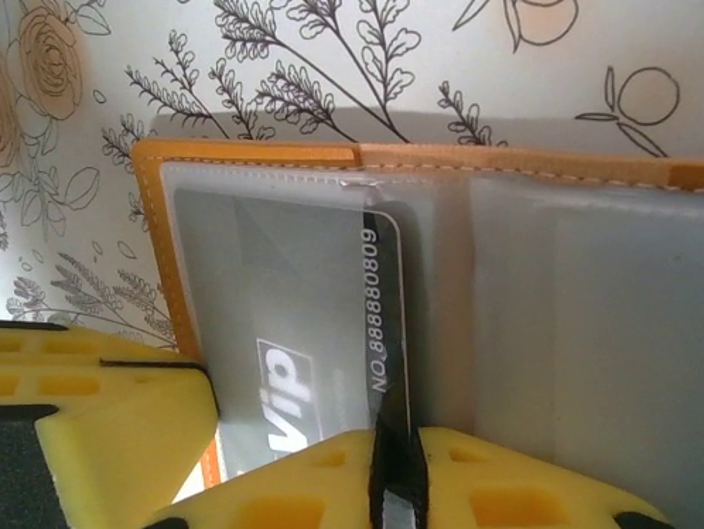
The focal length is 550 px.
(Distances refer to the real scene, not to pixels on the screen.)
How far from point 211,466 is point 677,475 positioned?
109mm

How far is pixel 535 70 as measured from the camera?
0.229ft

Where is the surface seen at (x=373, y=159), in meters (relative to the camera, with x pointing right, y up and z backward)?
(0.003, 0.016, -0.085)

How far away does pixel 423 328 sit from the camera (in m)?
0.08

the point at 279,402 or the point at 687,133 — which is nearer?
the point at 687,133

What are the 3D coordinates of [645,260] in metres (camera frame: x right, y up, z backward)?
(0.034, 0.000, -0.061)

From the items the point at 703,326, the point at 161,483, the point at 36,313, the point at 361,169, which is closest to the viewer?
the point at 703,326

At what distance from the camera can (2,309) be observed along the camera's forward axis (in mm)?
198

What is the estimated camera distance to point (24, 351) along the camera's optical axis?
0.391ft

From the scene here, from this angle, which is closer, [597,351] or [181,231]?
[597,351]

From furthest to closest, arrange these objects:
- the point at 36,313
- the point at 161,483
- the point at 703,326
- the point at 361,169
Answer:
the point at 36,313 → the point at 161,483 → the point at 361,169 → the point at 703,326

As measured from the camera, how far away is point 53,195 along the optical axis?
0.15 metres

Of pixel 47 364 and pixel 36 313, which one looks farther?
pixel 36 313

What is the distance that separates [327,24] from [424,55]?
0.060 ft

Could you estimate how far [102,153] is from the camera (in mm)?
134

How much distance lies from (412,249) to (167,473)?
0.226 feet

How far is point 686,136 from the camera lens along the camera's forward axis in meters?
0.06

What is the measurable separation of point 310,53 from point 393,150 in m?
0.02

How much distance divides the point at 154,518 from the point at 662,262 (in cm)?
6.5

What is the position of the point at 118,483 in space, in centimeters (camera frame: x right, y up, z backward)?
(-4.0, -3.8, -9.9)

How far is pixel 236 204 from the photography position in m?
0.10

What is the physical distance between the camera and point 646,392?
0.07 metres
